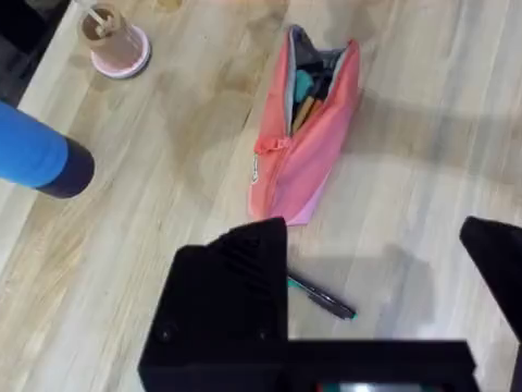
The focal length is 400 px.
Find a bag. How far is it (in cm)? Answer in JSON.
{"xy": [296, 148], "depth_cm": 40.3}
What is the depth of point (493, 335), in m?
0.434
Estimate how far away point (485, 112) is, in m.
0.492
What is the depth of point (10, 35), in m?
1.385
